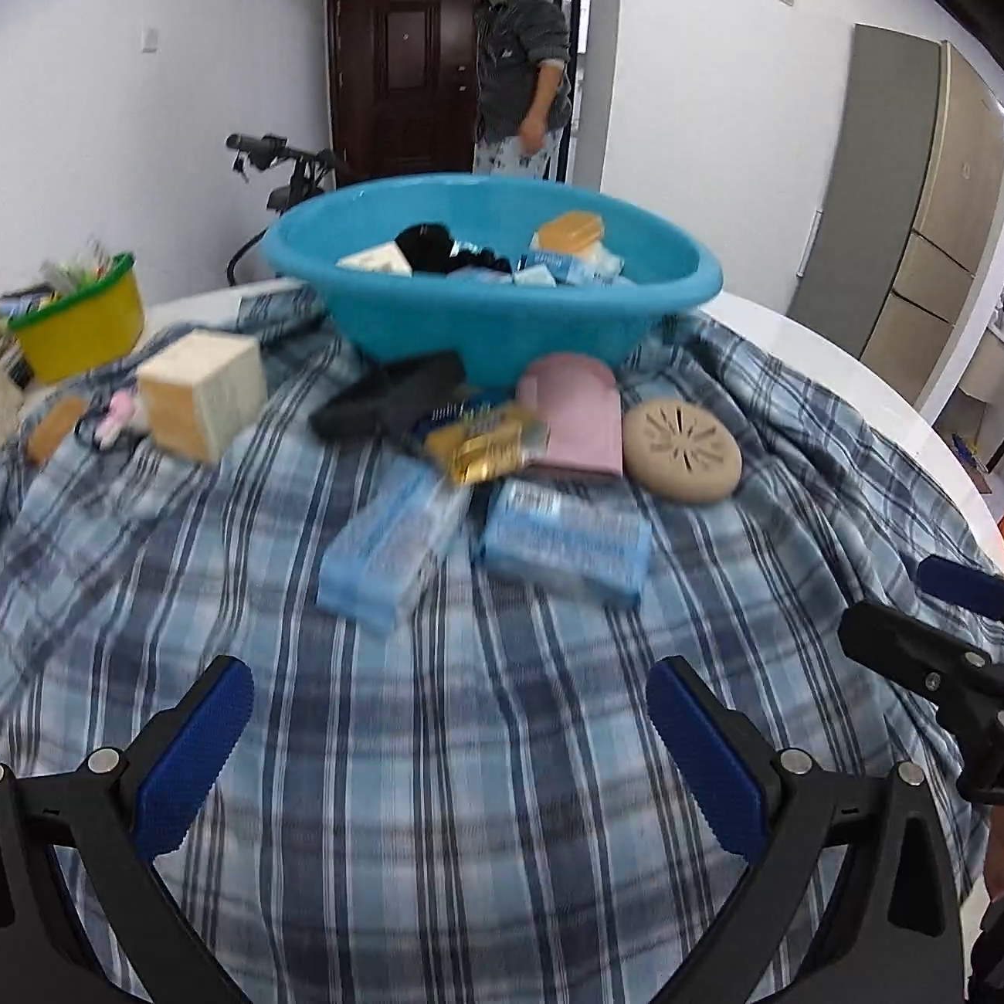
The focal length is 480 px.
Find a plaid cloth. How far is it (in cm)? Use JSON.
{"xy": [452, 773], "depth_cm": 15.6}
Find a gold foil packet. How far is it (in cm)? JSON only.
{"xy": [487, 449], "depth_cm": 22.0}
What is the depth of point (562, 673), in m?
0.188
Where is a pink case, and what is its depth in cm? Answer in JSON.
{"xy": [580, 418], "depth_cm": 24.7}
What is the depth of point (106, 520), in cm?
21.7
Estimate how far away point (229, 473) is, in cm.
23.4
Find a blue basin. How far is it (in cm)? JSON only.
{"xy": [491, 325], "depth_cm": 23.3}
